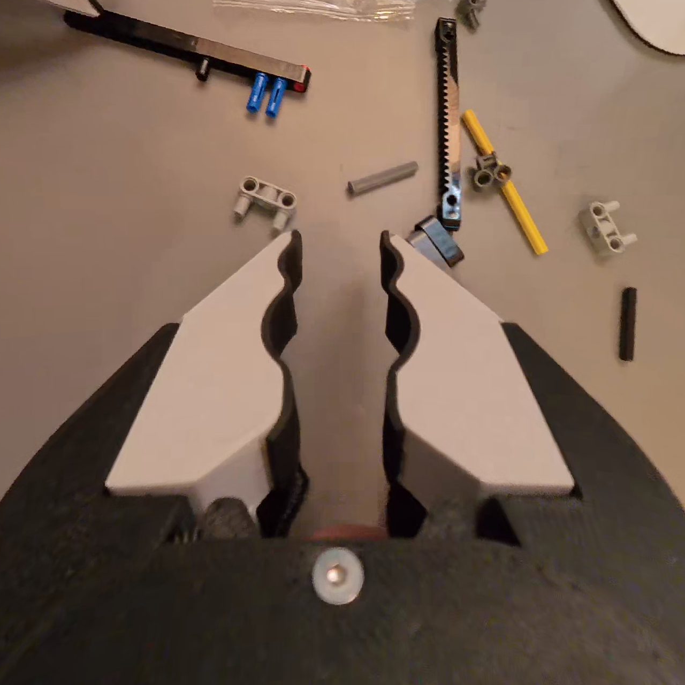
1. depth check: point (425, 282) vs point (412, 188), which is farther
point (412, 188)
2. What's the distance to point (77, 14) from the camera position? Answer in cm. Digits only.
16.2
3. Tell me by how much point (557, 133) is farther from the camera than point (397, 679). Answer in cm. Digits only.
14.1
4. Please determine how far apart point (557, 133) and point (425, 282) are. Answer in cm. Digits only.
14.1
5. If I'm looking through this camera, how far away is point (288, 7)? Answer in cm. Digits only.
17.7
